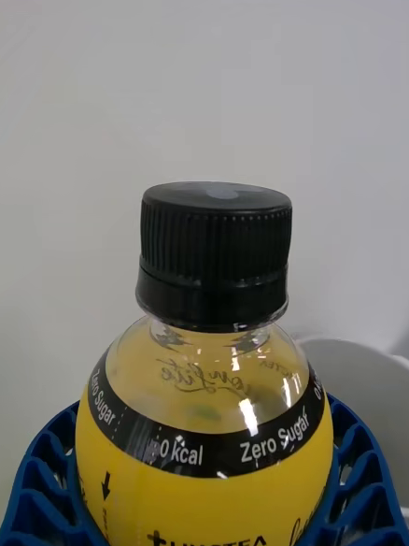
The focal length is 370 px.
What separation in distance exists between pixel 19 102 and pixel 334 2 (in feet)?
0.779

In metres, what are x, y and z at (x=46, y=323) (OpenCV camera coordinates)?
(-0.102, 0.032, 0.238)

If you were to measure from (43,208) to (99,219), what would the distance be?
33 mm

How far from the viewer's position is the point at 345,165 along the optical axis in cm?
34.9

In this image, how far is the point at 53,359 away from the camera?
0.256m

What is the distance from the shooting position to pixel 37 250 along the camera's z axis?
0.700 feet

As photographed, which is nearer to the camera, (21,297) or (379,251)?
(21,297)

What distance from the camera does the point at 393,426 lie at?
442 mm

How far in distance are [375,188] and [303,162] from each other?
12.9 cm

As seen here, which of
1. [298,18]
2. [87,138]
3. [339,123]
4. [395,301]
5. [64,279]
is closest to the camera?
[87,138]

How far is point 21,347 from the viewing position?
0.777 ft

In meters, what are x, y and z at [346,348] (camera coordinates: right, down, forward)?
(0.179, 0.094, 0.461)

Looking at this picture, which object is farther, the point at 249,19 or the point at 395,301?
the point at 395,301

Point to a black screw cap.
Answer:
(215, 253)

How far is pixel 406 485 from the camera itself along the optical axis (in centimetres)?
39.0

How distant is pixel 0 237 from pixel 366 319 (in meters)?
0.490

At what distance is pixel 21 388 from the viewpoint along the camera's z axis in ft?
0.827

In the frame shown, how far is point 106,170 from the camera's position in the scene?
8.63 inches
